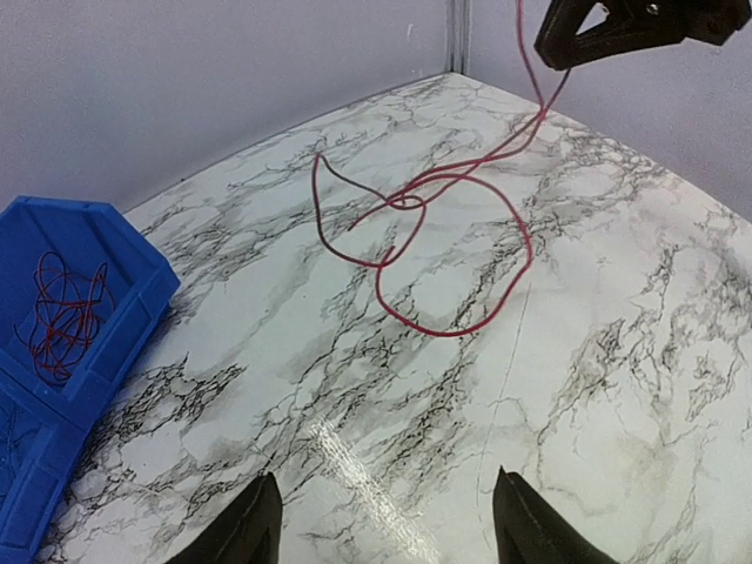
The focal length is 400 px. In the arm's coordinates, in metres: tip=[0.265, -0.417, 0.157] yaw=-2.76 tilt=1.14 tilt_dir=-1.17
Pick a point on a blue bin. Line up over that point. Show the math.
Blue bin: pixel (48, 420)
Where the gripper would land: (399, 539)
Gap right in the picture ≈ -0.236 m
Gap up in the picture ≈ 0.040 m
Picture right, in the arm's axes = (cos(yaw), sin(yaw)) = (cos(-2.76), sin(-2.76)) = (-0.928, -0.372)
Picture up, in the arm's axes = (-sin(yaw), cos(yaw)) = (0.372, -0.928)
Move = gap right × picture right + gap up × picture up = -0.236 × (-0.928, -0.372) + 0.040 × (0.372, -0.928) = (0.234, 0.051) m
New position = tip + move = (0.265, -0.417) + (0.234, 0.051) = (0.499, -0.366) m
Length of the move = √(0.234² + 0.051²) = 0.239 m
Lined up already (within 0.02 m)? 0.239 ≥ 0.02, so no
